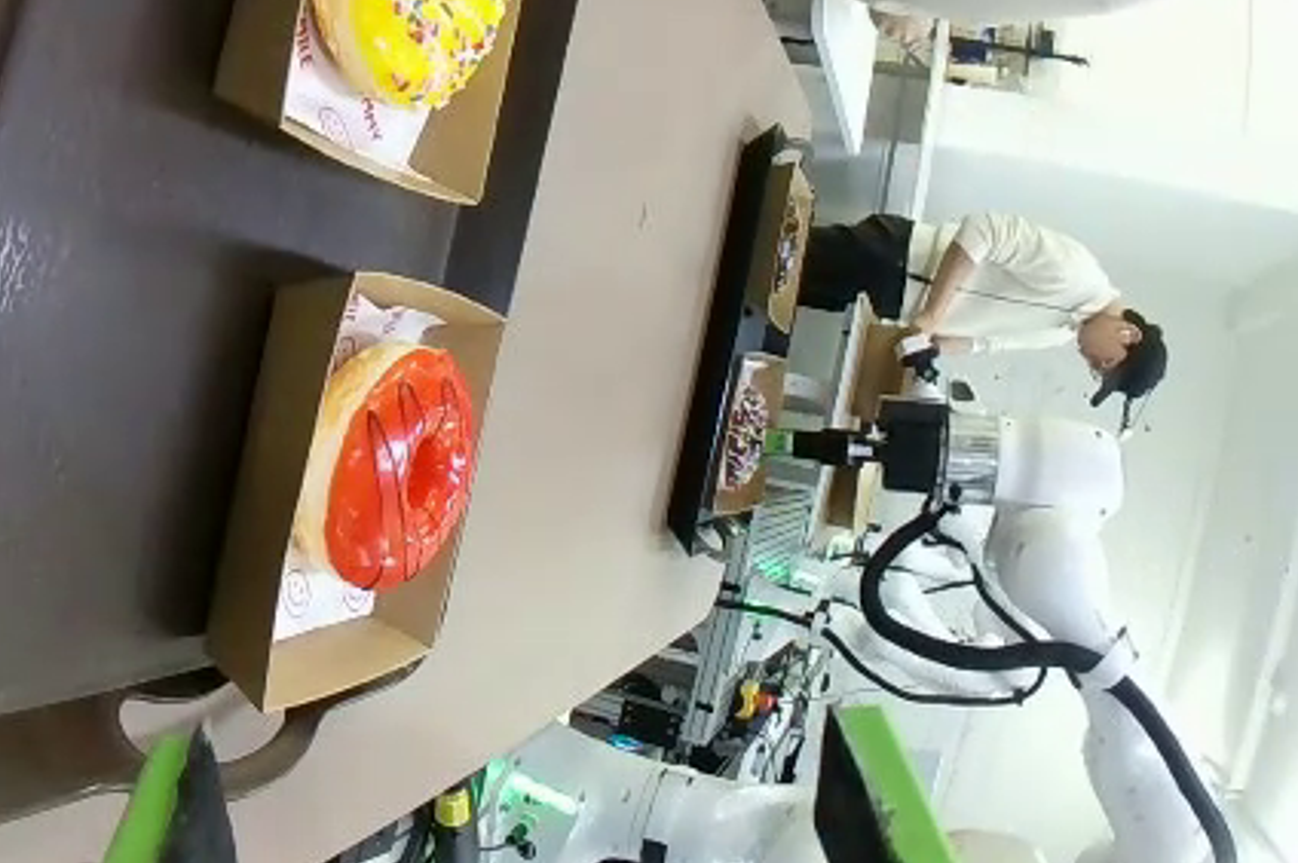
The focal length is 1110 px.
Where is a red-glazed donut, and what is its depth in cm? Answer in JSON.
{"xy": [390, 469], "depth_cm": 39.4}
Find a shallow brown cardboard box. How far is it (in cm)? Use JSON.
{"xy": [451, 160], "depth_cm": 40.7}
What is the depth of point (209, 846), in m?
0.115
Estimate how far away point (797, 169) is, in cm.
100.3
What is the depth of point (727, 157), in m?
0.936
